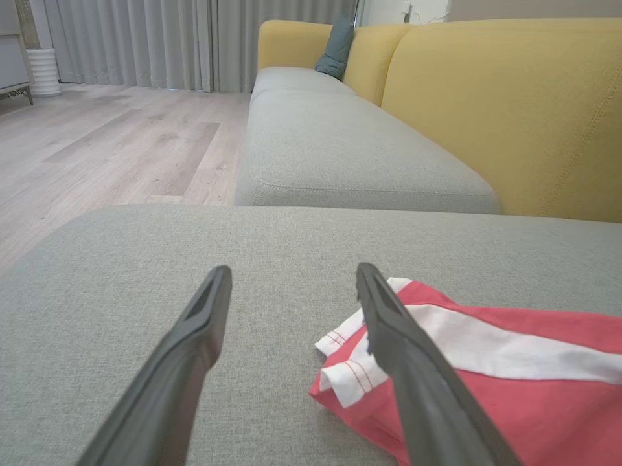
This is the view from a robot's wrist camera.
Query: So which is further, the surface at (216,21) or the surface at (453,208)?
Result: surface at (216,21)
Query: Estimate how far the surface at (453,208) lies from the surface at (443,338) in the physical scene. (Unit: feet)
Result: 1.7
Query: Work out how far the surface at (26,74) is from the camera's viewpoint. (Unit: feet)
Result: 7.2
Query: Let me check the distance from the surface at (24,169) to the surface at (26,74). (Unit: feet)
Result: 5.0
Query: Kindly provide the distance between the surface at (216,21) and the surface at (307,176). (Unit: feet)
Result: 10.9
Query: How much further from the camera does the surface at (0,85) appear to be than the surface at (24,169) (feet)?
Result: 2.2
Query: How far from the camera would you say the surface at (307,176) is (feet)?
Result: 2.1
